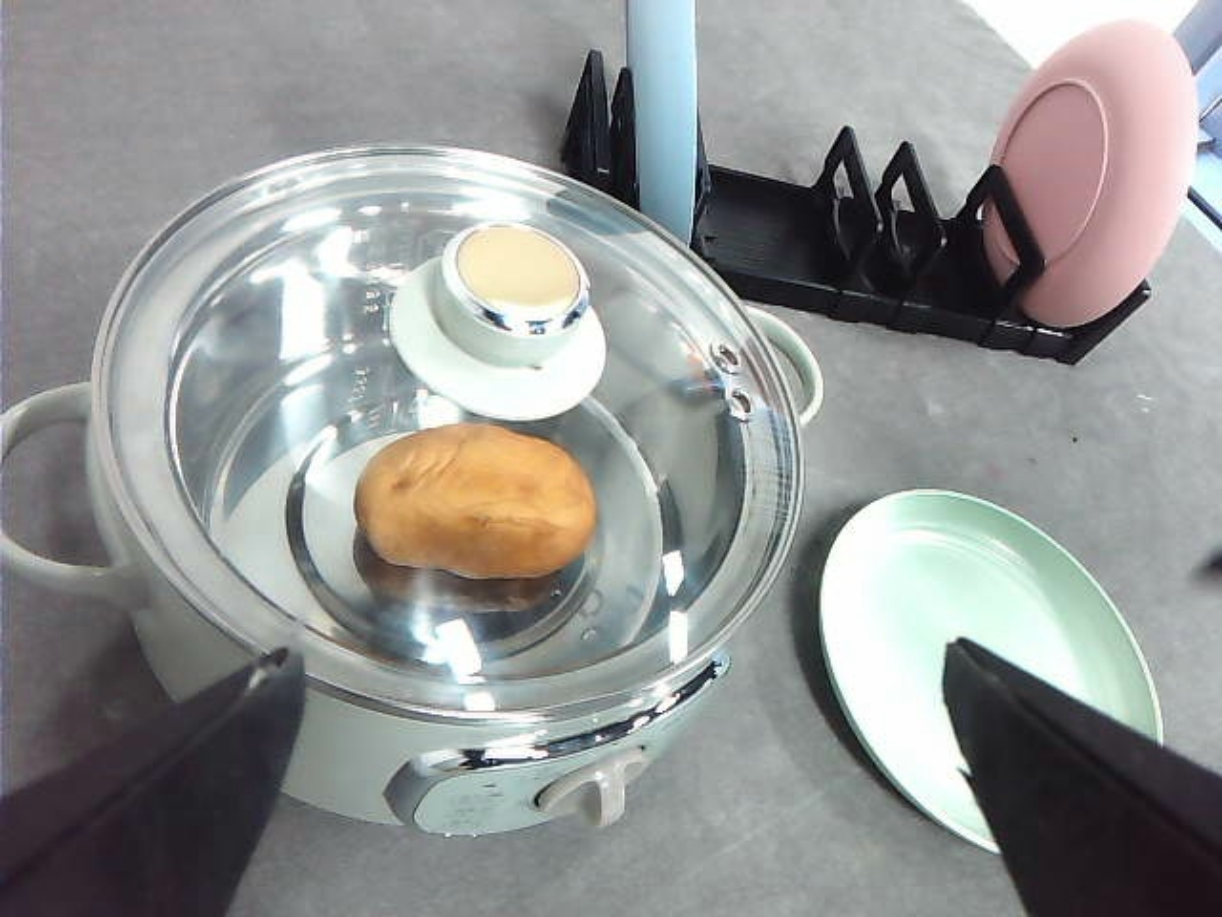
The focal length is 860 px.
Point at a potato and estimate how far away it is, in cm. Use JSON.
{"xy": [482, 501], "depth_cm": 33.0}
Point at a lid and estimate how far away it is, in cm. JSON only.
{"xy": [256, 371], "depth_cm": 34.4}
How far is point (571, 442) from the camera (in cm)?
42.0
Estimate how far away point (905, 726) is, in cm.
44.7
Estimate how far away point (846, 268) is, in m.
0.599
